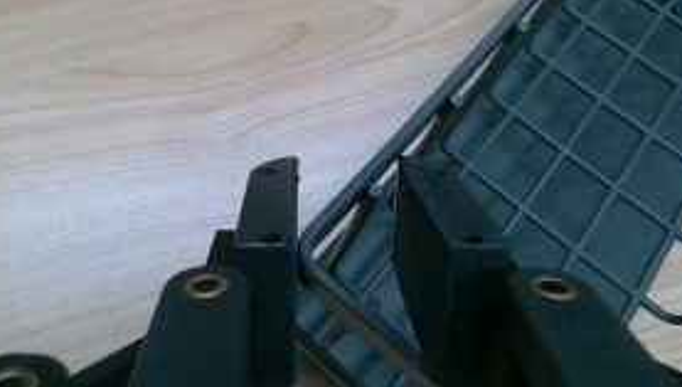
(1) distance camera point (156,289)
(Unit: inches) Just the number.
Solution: 7.1
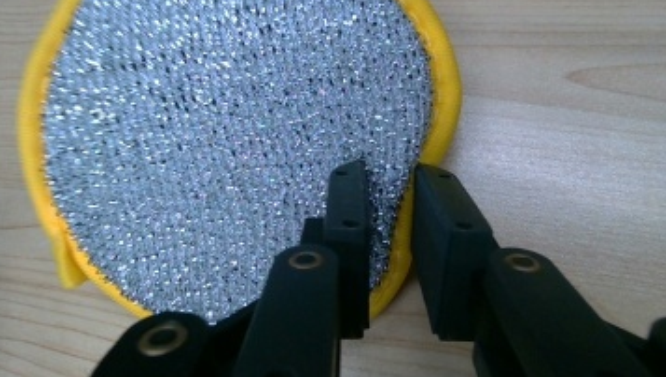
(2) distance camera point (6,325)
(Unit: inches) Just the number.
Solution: 6.0
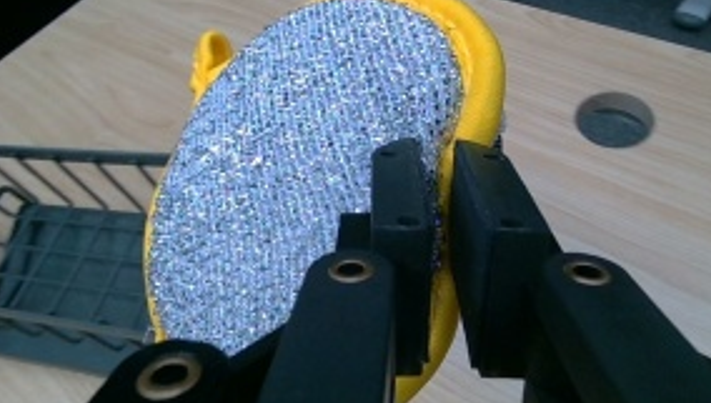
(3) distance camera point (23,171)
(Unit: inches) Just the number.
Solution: 17.8
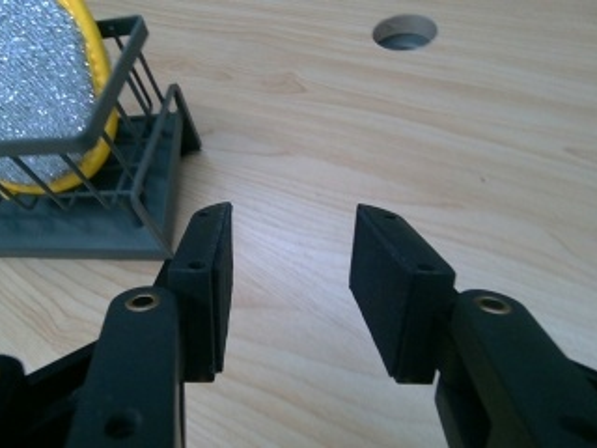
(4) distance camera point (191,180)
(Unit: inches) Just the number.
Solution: 10.8
